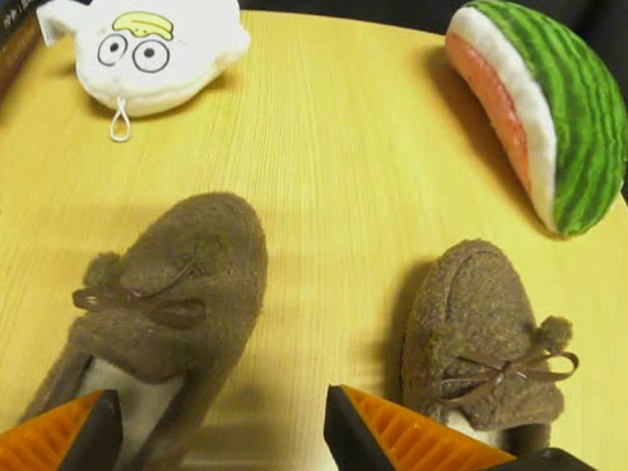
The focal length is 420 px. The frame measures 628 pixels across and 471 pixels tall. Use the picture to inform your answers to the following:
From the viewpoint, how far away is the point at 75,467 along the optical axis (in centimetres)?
8.0

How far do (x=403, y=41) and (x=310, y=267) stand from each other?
39.6 cm

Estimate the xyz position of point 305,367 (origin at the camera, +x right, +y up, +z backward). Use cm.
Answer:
(-0.3, -9.0, -23.8)

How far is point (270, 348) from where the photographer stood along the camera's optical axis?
0.242 metres

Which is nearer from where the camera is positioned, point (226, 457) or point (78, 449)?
point (78, 449)

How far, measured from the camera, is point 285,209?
0.989 feet

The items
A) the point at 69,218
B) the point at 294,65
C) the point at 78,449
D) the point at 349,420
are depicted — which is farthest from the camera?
the point at 294,65

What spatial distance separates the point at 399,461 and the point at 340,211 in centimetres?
22.9

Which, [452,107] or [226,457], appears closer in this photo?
[226,457]

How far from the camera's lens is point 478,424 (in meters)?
0.175

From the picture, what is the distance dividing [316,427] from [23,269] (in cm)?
23.2

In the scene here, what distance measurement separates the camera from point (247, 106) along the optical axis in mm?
362

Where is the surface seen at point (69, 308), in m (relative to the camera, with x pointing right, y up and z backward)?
(-0.156, -0.056, -0.234)

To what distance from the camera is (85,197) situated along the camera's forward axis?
0.281 meters

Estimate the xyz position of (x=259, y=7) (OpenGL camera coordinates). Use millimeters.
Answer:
(-67, 412, -563)

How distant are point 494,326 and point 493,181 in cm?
19.7

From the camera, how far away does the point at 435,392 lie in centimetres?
19.0

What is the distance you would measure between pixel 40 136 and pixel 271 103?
0.219 metres

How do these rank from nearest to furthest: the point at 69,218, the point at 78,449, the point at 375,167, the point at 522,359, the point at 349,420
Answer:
1. the point at 78,449
2. the point at 349,420
3. the point at 522,359
4. the point at 69,218
5. the point at 375,167

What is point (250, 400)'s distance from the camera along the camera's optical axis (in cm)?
22.3

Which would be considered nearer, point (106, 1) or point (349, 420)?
point (349, 420)

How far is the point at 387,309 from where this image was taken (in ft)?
0.879

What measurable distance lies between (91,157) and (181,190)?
0.092m
